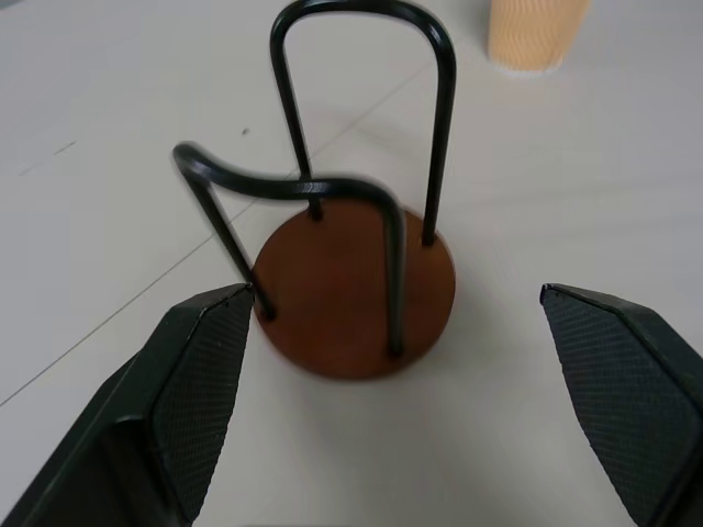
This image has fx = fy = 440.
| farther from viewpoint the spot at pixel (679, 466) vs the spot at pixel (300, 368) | The spot at pixel (300, 368) |
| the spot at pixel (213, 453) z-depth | 3 in |
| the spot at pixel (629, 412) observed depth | 3 in |
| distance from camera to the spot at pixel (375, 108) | 12 in |
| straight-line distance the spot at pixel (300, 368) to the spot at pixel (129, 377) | 6 in |
